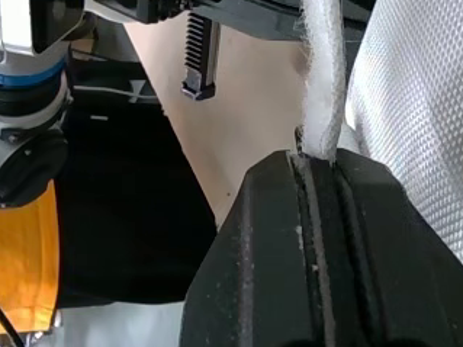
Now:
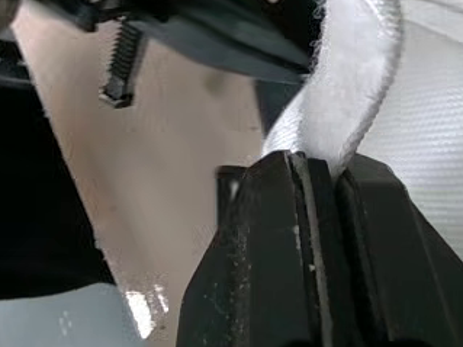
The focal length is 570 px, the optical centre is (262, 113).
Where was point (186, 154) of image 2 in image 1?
[283, 138]
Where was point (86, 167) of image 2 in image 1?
[199, 165]
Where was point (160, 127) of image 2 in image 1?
[257, 113]
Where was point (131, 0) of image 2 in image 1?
out of view
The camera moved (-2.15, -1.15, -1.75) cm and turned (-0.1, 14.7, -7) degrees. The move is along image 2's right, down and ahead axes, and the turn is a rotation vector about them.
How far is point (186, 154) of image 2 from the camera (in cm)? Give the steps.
Same point in image 1: (283, 138)
Lens distortion: small
Corrected for the turn = (283, 138) rotated by (0.1, -14.7, 7) degrees = (132, 131)
Shift in x = 132 − 186 = -54 px
Pixels from centre = 132 − 262 = -130 px
Depth = (focal length × move right − pixels from centre × move ahead) ÷ shift = (570 × (-2.15) − (-130) × (-1.75)) ÷ (-54) = (-1225.5 − 227.5) ÷ (-54) = -1453 ÷ (-54) = 26.9 cm
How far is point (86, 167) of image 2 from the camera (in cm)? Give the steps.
Same point in image 1: (199, 165)
Lens distortion: small
Corrected for the turn = (199, 165) rotated by (0.1, -14.7, 7) degrees = (37, 149)
Shift in x = 37 − 86 = -49 px
Pixels from centre = 37 − 262 = -225 px
Depth = (focal length × move right − pixels from centre × move ahead) ÷ shift = (570 × (-2.15) − (-225) × (-1.75)) ÷ (-49) = (-1225.5 − 393.75) ÷ (-49) = -1619.25 ÷ (-49) = 33.0 cm
